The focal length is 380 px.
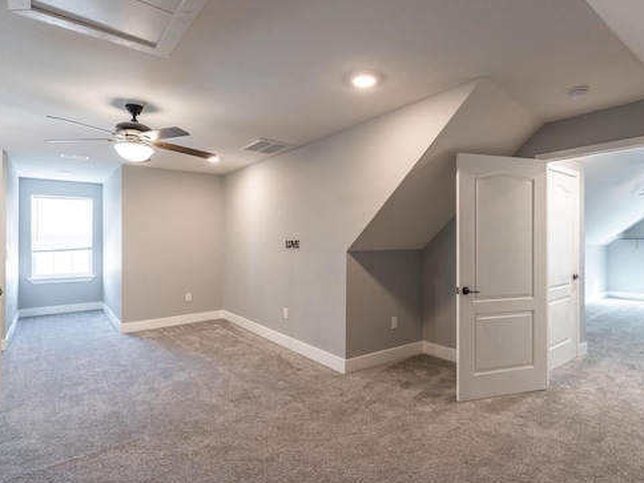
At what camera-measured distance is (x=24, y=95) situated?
3.08 metres

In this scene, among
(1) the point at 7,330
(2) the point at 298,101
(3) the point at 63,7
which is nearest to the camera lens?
(3) the point at 63,7

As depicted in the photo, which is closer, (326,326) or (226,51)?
(226,51)

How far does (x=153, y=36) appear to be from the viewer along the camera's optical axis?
83.8 inches

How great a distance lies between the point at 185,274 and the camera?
6.32m

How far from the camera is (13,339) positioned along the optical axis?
5407 millimetres

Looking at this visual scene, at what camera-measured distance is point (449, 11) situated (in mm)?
1851

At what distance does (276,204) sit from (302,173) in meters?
0.73

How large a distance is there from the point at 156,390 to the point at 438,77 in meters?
3.54

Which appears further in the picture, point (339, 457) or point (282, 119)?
point (282, 119)

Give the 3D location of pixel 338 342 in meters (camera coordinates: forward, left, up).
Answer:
(4.00, -0.19, -1.07)

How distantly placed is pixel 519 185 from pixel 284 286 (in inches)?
117

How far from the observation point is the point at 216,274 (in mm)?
6621

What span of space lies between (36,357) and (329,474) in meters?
4.17

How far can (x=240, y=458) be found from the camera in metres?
2.41

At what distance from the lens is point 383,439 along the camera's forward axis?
8.46 ft

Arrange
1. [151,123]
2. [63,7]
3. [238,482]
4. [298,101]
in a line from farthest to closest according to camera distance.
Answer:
[151,123]
[298,101]
[238,482]
[63,7]

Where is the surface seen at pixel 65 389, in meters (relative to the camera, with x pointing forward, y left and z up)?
(3.66, 2.37, -1.38)

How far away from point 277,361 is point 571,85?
3.75 meters

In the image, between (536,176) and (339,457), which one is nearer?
(339,457)

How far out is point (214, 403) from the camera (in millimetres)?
3240

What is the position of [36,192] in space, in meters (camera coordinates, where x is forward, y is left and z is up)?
(7.19, 5.12, 0.88)

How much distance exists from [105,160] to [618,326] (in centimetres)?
805
